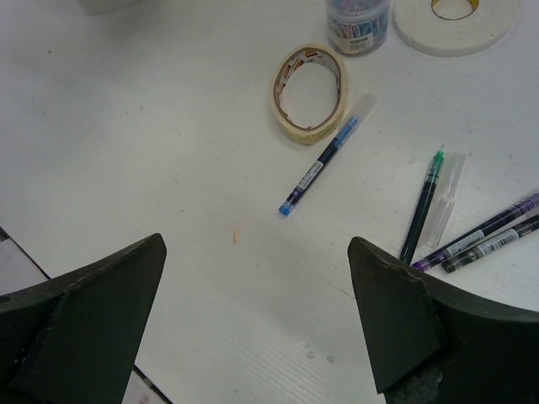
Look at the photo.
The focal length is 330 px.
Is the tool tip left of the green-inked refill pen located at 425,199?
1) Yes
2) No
1)

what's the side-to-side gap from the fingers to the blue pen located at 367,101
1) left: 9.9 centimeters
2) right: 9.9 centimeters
2)

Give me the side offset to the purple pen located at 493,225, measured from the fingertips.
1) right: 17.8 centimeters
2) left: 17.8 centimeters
1)

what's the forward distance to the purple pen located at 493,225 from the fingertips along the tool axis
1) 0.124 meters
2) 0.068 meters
2)

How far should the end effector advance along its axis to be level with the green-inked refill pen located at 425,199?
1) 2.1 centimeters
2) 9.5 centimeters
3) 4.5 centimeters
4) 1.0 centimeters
2)

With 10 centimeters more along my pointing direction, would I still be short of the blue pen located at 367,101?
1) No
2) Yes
2)

